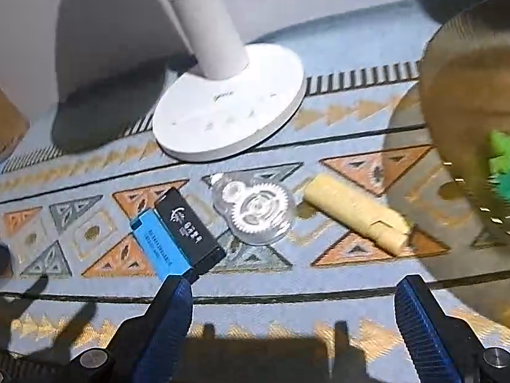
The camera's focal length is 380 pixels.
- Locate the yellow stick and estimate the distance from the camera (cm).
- (357, 213), 23.8 centimetres
